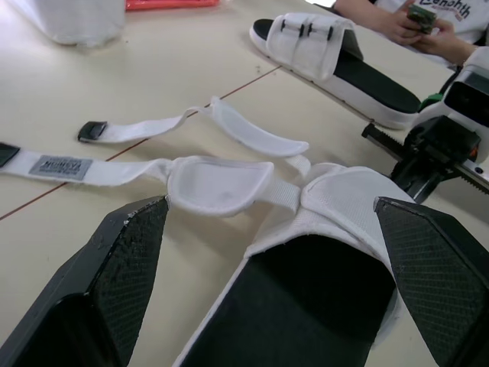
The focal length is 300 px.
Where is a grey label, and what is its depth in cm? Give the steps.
Pixel: (59, 167)
Edge pixels: (35, 164), (87, 170)
Size in pixels = sqrt((87 - 35)^2 + (170 - 164)^2) = 52 px
Real size: about 3.6 cm
Depth = focal length * real size / size in pixels = 300 * 3.6 / 52 = 20.8 cm
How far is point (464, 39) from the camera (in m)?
0.889
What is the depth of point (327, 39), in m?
0.365
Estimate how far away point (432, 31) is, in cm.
81.8
